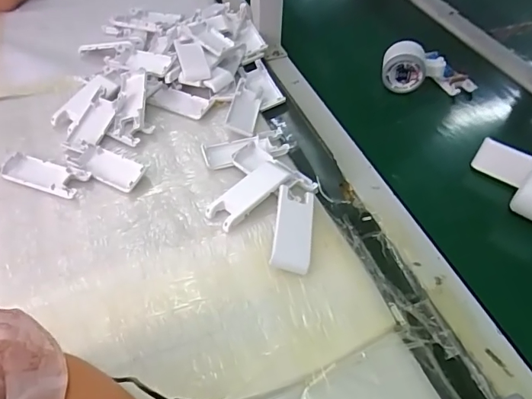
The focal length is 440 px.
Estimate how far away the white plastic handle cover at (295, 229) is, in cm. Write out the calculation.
Endpoints: (299, 185), (287, 271)
Physical size ≈ 9.2 cm
Size in the image = √((299 - 287)² + (271 - 185)²) = 87 px
Distance = focal length · physical size / size in the image = 440 · 9.2 / 87 = 46.5 cm
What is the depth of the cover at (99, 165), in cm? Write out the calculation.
Endpoints: (63, 146), (139, 182)
Physical size ≈ 10.2 cm
Size in the image = √((139 - 63)² + (182 - 146)²) = 84 px
Distance = focal length · physical size / size in the image = 440 · 10.2 / 84 = 53.4 cm
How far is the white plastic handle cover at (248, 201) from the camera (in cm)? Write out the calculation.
Endpoints: (209, 218), (274, 163)
Physical size ≈ 9.5 cm
Size in the image = √((274 - 209)² + (218 - 163)²) = 85 px
Distance = focal length · physical size / size in the image = 440 · 9.5 / 85 = 49.2 cm
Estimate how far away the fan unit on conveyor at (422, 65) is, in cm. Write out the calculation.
Endpoints: (382, 81), (476, 85)
Physical size ≈ 14.1 cm
Size in the image = √((476 - 382)² + (85 - 81)²) = 94 px
Distance = focal length · physical size / size in the image = 440 · 14.1 / 94 = 66.0 cm
